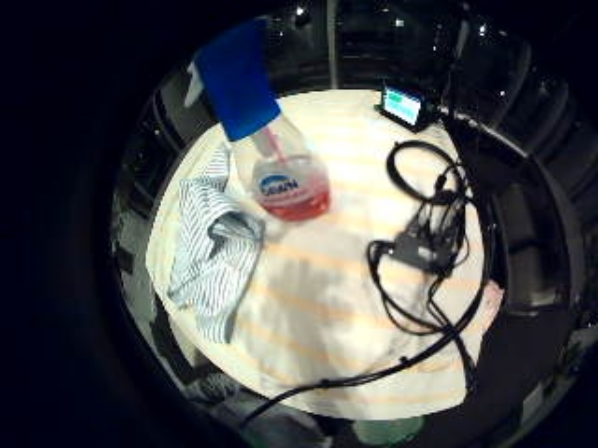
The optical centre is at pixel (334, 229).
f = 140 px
Input: How long would a straight line from the spot at [335, 152] to the spot at [256, 118] be? Answer in cm. Return JSON.
Output: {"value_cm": 21.4}
Input: Estimate how far from the lens the spot at [335, 152] is. Answer in cm. Return JSON.
Output: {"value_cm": 26.5}
Input: The spot at [342, 155] to the spot at [369, 161], how far? Answer in cm. Return JSON.
Output: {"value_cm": 5.3}
Input: How far is the spot at [342, 155] from me, looking through this camera? Answer in cm. Return JSON.
Output: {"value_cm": 25.9}
